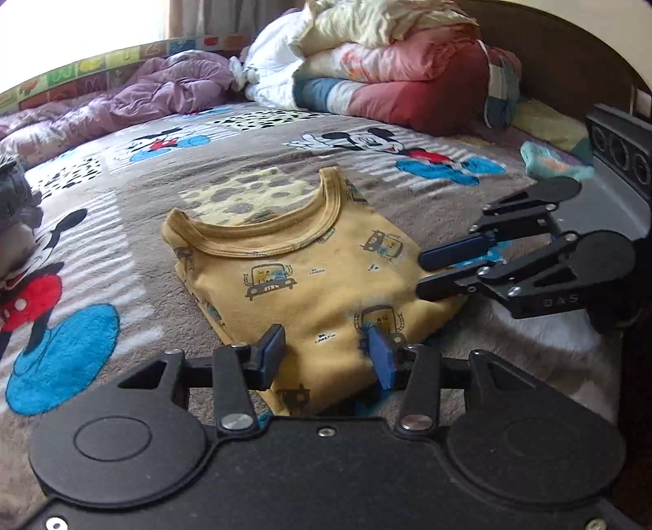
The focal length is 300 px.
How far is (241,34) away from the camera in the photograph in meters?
1.367

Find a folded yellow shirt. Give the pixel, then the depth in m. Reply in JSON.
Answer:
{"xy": [310, 261], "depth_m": 0.206}

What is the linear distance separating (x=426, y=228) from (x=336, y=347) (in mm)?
175

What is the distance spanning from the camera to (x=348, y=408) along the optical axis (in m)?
0.132

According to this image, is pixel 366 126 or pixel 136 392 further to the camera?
pixel 366 126

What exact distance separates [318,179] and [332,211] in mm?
141

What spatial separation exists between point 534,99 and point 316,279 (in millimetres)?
975

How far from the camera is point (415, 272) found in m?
0.209

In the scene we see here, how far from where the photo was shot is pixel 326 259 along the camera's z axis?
20.7cm

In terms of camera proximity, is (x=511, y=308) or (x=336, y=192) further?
(x=336, y=192)

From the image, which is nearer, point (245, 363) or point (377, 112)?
point (245, 363)

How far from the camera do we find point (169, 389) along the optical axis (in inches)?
2.67

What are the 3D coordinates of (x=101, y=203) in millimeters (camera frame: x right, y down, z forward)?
(-309, -80, 325)

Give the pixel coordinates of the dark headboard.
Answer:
(571,61)

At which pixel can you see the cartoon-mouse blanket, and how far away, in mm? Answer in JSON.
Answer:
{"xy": [122, 184], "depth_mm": 377}

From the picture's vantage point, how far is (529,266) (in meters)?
0.144

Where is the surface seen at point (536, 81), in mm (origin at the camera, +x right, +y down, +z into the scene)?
(731, -635, 737)

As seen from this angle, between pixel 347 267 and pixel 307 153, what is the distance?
326mm

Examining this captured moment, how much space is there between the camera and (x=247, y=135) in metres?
0.606

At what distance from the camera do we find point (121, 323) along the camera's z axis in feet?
0.544
